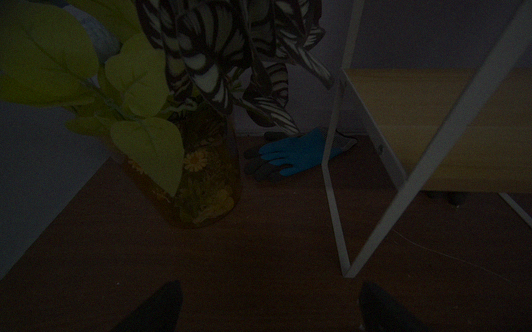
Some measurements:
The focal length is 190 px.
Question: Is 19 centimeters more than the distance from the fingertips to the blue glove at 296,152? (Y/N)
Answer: N

